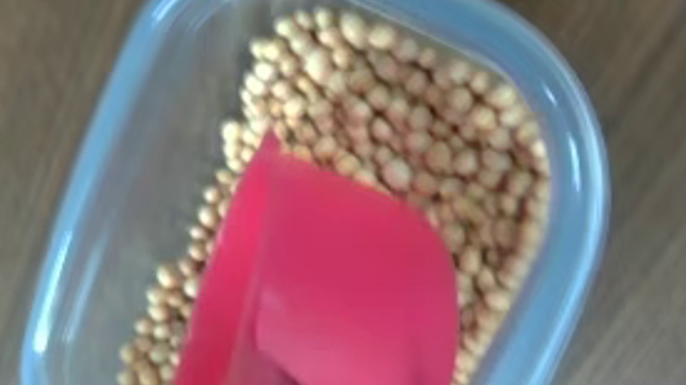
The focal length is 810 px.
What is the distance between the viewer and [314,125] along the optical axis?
0.21 metres

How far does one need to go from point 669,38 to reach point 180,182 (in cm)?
13.4

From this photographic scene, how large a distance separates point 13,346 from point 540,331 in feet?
0.77

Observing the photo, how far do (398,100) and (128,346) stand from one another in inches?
4.24

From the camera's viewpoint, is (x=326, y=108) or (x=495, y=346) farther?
(x=326, y=108)

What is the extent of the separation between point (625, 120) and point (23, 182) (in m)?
0.22

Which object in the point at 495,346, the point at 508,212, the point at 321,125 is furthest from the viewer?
the point at 321,125

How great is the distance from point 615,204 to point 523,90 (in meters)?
0.08

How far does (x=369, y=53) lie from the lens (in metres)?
0.20

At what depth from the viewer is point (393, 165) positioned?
0.20 metres

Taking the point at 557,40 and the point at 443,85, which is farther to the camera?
the point at 557,40

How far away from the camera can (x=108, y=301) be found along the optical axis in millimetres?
223

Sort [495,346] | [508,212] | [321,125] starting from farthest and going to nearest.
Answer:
1. [321,125]
2. [508,212]
3. [495,346]

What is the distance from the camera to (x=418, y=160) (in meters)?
0.20

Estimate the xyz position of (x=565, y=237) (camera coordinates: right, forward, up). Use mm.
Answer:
(42, 159, -9)

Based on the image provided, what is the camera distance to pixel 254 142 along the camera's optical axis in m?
0.22

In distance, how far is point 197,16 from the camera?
0.19 metres

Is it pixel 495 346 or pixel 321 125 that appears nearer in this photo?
pixel 495 346

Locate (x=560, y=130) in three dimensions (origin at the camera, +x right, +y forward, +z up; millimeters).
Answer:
(41, 157, 12)

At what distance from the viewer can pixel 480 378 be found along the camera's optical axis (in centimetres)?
17.2

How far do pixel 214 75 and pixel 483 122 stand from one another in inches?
2.83

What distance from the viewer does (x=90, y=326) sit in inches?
8.75

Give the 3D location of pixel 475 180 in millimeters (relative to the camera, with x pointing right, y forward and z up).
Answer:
(31, 196, 3)
